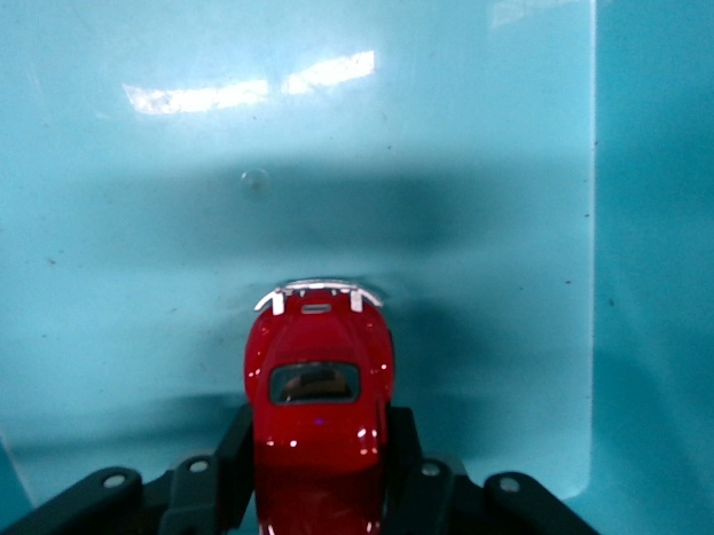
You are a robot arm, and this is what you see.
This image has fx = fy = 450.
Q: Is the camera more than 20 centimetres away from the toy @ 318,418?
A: Nope.
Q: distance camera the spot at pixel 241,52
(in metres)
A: 0.135 metres.
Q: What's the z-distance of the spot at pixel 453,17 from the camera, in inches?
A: 5.4 inches.
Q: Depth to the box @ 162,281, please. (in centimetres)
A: 15.1 centimetres.
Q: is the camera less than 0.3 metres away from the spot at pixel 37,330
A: Yep.
